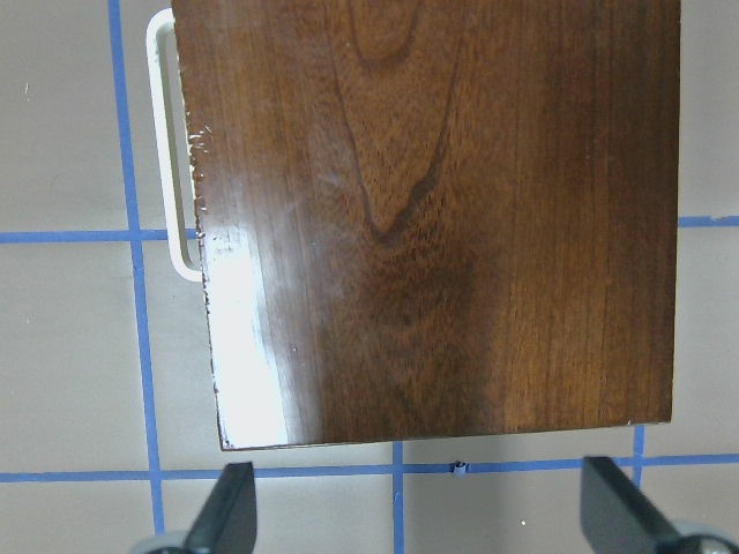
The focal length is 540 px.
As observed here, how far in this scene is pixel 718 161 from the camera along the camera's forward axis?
0.51 metres

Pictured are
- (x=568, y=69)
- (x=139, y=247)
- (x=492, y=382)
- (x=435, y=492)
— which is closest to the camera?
(x=568, y=69)

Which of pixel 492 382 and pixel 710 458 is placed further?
pixel 710 458

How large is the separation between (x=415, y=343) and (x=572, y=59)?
0.544 feet

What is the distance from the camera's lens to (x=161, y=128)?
352 mm

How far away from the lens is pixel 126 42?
0.47 meters

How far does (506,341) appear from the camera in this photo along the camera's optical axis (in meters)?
0.29

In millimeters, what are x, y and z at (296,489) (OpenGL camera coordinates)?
(-84, -215, -544)

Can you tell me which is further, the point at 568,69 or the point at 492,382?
the point at 492,382

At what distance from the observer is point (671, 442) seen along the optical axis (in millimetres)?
559

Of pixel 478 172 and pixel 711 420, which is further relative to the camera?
pixel 711 420

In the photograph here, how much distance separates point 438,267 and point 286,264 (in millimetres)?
80

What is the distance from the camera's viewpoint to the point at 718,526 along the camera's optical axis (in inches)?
22.55

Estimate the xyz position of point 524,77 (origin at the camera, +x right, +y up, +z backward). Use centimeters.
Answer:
(7.3, 10.0, -27.2)

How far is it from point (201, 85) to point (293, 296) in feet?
0.38

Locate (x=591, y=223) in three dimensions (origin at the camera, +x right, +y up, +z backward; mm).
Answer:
(112, 28, -283)

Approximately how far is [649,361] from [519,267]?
91 millimetres

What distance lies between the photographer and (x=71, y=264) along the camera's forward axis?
1.651 ft

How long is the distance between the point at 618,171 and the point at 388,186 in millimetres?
119

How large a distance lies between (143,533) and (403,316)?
0.44 metres

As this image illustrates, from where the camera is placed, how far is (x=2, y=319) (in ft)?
1.68

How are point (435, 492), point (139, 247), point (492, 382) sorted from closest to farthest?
point (492, 382), point (139, 247), point (435, 492)

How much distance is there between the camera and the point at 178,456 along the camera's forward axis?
54.0cm
